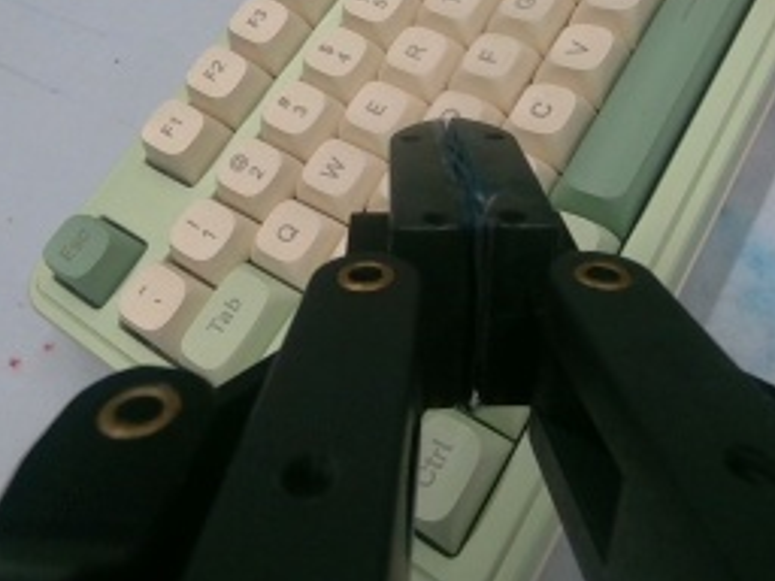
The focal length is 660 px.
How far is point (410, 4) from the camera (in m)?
0.174
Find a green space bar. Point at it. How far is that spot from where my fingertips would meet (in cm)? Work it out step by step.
Where the fingertips would meet: at (441, 193), depth ≈ 10.8 cm
Green space bar: at (628, 143), depth ≈ 14.1 cm
Forward = object depth - fingertip depth = 14.1 - 10.8 = 3.3 cm
Right of the fingertips ≈ 4.2 cm
Down from the fingertips ≈ -1.2 cm
Straight-line distance = sqrt(forward^2 + right^2 + down^2) = sqrt(3.3^2 + 4.2^2 + (-1.2)^2) = 5.5 cm
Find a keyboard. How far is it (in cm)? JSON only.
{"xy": [570, 1], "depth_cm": 16.5}
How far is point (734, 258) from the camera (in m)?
0.150
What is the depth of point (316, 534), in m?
0.047
